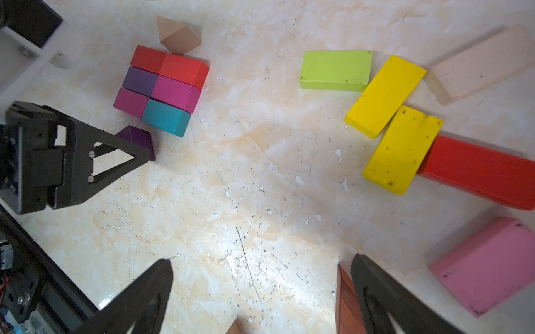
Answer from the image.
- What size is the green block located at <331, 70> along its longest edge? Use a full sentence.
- The physical length of the green block located at <331, 70> comes to roughly 0.059 metres.
